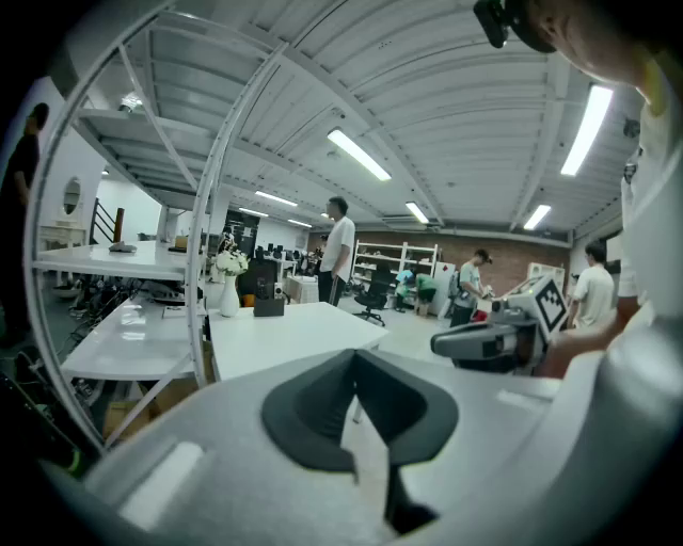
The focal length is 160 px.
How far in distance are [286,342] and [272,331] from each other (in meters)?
0.114

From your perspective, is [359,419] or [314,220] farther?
[314,220]

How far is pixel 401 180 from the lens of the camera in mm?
2912

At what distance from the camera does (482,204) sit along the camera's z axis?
2845 millimetres

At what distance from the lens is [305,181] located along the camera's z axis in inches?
139.68

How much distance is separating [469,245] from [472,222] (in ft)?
2.313

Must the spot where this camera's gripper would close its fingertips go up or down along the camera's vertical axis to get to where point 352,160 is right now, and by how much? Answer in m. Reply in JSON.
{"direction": "up", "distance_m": 2.046}

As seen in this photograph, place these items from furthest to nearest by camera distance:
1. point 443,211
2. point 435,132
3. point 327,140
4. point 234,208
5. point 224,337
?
point 234,208, point 443,211, point 327,140, point 435,132, point 224,337

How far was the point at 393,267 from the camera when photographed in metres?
5.088

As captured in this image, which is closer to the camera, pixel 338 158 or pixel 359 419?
pixel 359 419

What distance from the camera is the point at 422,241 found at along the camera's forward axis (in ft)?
16.078

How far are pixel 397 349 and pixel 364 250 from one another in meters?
4.016

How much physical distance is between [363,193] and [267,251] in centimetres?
346.2

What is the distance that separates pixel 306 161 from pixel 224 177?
8.440 ft

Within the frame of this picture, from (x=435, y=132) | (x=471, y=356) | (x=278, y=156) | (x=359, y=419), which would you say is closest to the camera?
(x=471, y=356)

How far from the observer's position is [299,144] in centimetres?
221.5

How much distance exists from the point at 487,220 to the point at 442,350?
517.7 cm

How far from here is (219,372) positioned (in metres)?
0.342

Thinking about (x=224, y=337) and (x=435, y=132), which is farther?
(x=435, y=132)

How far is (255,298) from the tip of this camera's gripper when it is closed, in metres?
0.811

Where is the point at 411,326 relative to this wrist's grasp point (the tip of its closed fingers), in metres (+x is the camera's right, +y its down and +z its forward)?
(1.280, 1.089, 2.986)

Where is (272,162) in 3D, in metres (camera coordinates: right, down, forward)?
(-1.411, -2.028, 2.497)

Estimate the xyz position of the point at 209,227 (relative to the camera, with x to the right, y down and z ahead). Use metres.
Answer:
(-1.794, -0.567, 1.665)

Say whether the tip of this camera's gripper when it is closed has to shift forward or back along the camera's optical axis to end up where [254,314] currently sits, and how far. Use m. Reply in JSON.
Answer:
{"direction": "forward", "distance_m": 0.641}

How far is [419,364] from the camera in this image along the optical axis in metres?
0.080

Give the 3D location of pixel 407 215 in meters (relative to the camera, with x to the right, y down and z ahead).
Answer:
(1.794, -1.712, 4.650)

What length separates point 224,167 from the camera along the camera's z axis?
1.221m
